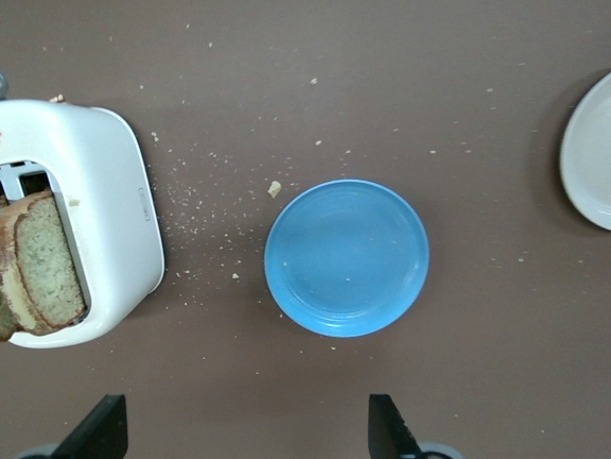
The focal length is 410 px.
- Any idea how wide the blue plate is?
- 19.8 cm
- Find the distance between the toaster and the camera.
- 33.5 cm
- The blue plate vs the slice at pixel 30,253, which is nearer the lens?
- the slice
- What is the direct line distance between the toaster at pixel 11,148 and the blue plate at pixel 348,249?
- 36.5 cm
